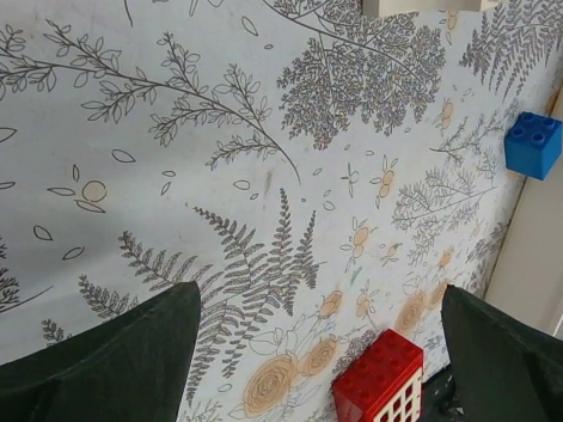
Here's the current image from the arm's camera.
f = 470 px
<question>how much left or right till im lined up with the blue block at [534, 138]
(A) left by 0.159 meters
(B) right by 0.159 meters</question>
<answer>B</answer>
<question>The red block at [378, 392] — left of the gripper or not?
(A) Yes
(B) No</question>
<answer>B</answer>
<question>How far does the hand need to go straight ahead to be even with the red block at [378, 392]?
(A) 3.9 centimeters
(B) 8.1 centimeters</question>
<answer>A</answer>
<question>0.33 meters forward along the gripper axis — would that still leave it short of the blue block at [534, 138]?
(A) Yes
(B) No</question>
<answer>B</answer>
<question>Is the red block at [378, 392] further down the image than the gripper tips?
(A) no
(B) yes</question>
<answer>B</answer>
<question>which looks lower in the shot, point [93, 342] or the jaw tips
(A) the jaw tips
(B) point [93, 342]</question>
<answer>B</answer>
